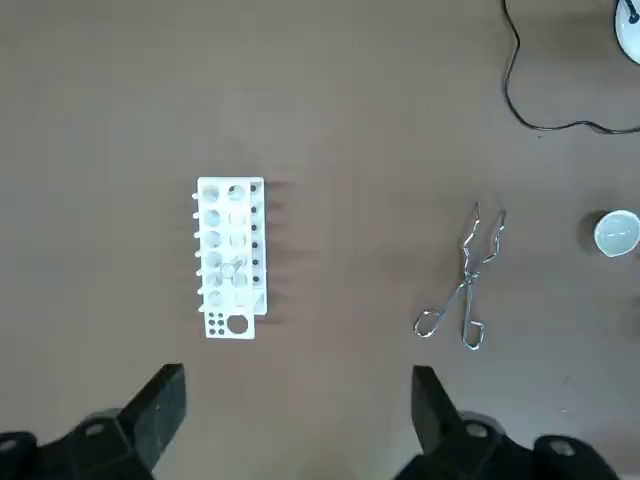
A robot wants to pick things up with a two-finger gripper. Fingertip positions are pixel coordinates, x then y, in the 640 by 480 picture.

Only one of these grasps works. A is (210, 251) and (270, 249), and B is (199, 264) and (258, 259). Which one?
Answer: B

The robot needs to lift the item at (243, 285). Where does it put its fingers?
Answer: [[199, 259], [258, 257]]

